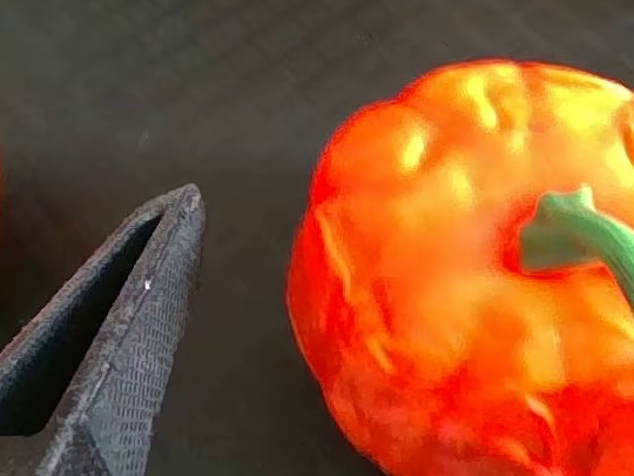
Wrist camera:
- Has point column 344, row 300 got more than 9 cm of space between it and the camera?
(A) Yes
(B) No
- (A)
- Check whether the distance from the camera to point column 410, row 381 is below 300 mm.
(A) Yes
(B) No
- (A)
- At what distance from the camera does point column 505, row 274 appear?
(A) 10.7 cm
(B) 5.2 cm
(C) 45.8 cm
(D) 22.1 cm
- (A)
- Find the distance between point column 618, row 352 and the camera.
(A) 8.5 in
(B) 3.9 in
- (B)
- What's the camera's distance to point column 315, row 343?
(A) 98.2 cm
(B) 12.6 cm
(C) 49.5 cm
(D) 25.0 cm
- (B)
